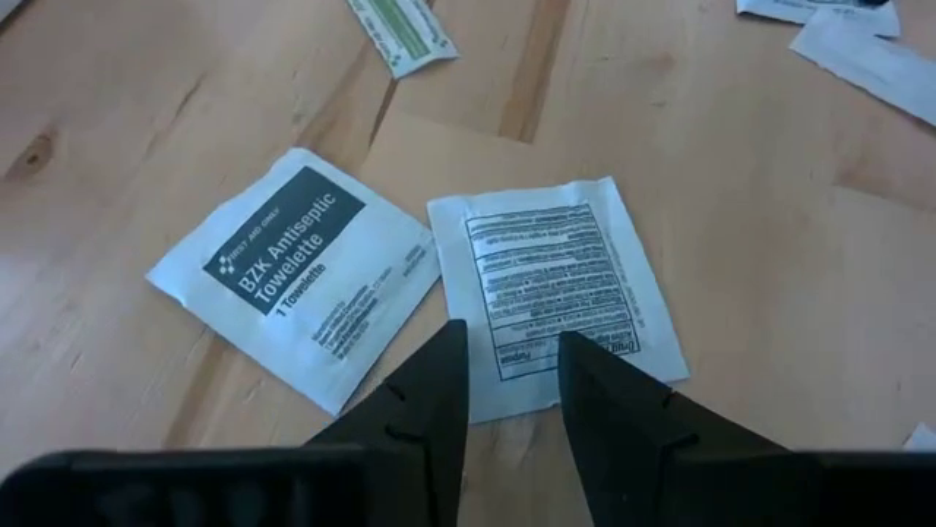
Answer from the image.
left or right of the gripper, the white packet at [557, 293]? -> Relative to the end effector, the white packet at [557, 293] falls on the right.
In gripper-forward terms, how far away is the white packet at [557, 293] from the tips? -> Along the tool axis, the white packet at [557, 293] sits beyond the tool tip by 0.01 m.
